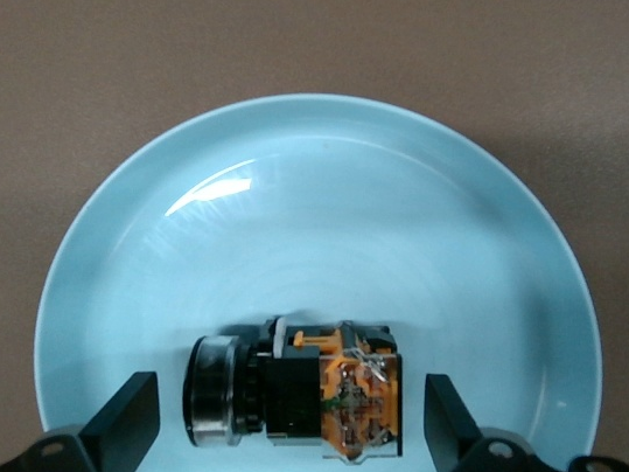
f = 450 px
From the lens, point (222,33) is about 15.6cm away.
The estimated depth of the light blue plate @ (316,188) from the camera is 15.2cm.
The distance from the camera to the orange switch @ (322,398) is 13.8cm.
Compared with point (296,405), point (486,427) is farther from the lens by 2.1cm.
